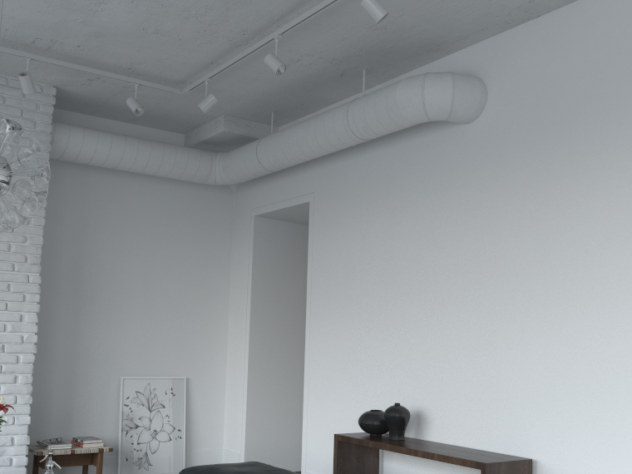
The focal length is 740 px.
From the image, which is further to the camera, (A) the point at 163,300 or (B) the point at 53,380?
(A) the point at 163,300

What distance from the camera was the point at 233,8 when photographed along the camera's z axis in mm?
4504

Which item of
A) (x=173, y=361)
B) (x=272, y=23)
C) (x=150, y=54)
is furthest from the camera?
(x=173, y=361)

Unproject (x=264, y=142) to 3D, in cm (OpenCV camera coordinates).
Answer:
(-44, -79, 622)

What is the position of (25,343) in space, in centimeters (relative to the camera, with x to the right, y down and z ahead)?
(-223, 82, 560)

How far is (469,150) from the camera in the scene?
4854mm

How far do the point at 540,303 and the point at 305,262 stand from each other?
11.3 feet

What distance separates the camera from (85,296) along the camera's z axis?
649 cm

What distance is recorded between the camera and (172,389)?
6828mm

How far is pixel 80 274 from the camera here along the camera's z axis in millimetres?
6481

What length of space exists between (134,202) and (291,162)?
1.71 meters

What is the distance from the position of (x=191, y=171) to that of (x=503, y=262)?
326cm

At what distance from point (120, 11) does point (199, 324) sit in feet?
11.1

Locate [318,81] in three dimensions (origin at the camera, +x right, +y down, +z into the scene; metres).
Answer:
(0.02, -1.19, 5.68)

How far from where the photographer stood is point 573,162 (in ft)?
13.7

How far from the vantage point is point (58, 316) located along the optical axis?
6335 mm

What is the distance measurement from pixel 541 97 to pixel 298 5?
1.54 meters

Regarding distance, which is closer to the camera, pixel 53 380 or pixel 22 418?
pixel 22 418

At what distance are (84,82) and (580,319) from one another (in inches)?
162

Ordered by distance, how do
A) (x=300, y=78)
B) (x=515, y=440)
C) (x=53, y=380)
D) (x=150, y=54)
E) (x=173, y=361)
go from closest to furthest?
(x=515, y=440), (x=150, y=54), (x=300, y=78), (x=53, y=380), (x=173, y=361)

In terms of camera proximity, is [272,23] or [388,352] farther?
[388,352]

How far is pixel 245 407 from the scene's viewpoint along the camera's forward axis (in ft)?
22.5

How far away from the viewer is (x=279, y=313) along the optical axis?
7.16 meters
